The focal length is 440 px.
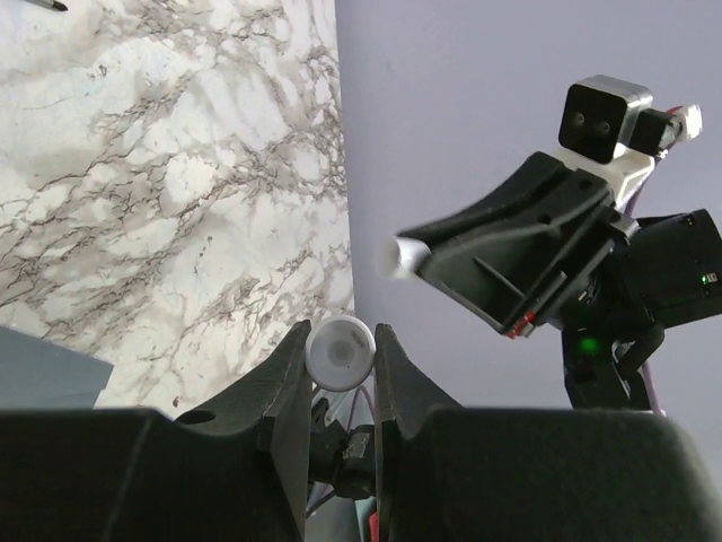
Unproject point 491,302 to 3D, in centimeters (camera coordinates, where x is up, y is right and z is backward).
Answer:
(-1.4, 7.2, -25.0)

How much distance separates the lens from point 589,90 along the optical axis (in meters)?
0.257

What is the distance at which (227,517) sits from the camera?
6.0 centimetres

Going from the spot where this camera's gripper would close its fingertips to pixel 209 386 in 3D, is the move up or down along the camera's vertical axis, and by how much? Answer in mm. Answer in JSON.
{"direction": "down", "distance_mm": 92}

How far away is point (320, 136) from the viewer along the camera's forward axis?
0.663 metres

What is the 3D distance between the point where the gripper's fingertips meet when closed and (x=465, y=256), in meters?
0.099

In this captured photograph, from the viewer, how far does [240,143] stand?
1.564 ft

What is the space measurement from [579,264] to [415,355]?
629 millimetres

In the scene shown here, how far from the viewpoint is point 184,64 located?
39.2 centimetres

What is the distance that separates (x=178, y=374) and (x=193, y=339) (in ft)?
0.114

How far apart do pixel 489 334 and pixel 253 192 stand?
0.498m

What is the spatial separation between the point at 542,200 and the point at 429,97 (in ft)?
1.737

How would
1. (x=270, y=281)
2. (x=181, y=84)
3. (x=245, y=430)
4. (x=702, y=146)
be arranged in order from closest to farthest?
(x=245, y=430) → (x=181, y=84) → (x=270, y=281) → (x=702, y=146)

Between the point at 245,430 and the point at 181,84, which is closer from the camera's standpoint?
the point at 245,430

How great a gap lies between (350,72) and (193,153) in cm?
42.6

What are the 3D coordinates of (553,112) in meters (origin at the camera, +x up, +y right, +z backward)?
(0.245, 0.282, -0.657)

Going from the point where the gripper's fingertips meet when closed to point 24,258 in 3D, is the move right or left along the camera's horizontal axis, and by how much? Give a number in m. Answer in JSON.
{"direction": "left", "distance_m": 0.205}

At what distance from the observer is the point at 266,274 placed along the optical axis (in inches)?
21.19

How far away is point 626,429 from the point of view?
1.33 inches

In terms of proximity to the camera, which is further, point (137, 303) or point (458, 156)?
point (458, 156)

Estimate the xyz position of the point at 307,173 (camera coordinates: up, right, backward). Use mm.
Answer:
(146, -82, -628)

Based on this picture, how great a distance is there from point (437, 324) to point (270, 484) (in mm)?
769

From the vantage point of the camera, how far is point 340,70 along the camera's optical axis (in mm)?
744

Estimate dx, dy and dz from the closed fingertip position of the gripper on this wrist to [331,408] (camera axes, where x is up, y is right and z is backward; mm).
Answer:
(-200, -50, -588)

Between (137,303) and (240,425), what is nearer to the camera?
(240,425)

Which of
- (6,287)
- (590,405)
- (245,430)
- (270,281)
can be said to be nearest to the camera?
(245,430)

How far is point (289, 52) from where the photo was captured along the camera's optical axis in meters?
0.565
